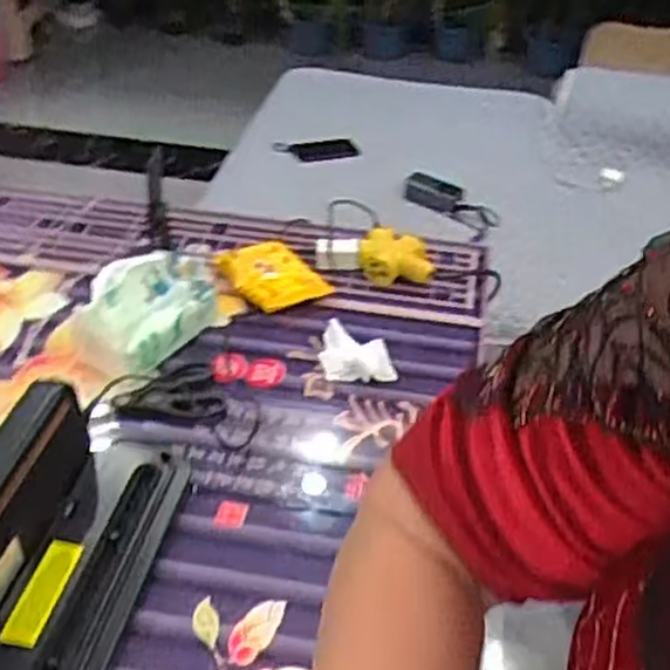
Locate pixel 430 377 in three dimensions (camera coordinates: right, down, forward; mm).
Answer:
(111, 50, 967)

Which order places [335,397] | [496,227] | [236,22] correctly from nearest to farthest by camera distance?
[335,397] < [496,227] < [236,22]

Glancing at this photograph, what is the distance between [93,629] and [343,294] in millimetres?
511

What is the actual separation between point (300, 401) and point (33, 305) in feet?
1.193

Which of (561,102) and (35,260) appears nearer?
(35,260)

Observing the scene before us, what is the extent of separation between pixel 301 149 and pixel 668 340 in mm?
1545

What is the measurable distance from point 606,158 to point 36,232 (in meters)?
1.358

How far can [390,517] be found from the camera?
35.9cm

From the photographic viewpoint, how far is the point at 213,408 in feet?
2.978

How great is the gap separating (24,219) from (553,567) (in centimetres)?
98.5

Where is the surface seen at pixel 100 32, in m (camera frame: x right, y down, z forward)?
(-0.696, -0.898, 2.523)

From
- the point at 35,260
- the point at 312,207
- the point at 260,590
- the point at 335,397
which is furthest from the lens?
the point at 312,207

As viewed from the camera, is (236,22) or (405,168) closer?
(405,168)

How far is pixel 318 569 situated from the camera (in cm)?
76.6

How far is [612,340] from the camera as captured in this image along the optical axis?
0.278 meters

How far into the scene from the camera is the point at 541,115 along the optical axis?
1.997 metres

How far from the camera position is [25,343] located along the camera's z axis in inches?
38.15

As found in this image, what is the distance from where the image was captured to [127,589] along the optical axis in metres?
0.731

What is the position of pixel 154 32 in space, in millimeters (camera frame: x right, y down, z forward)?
(-539, -902, 2530)

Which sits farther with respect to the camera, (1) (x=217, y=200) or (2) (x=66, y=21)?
(2) (x=66, y=21)

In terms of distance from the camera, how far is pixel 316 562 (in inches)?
30.34

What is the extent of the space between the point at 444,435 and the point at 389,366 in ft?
2.034

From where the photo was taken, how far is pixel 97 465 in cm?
83.0
